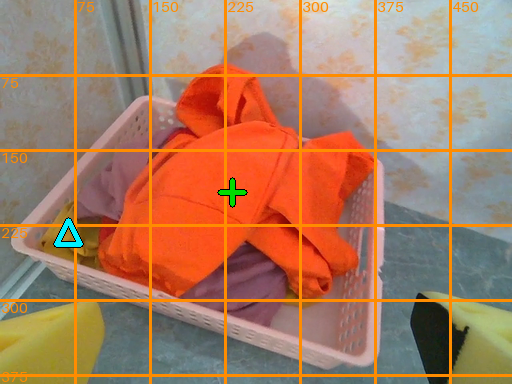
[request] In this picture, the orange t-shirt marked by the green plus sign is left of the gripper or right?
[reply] Left
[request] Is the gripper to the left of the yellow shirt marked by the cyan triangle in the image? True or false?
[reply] False
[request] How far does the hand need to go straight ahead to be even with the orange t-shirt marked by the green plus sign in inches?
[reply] Roughly 7.0 inches
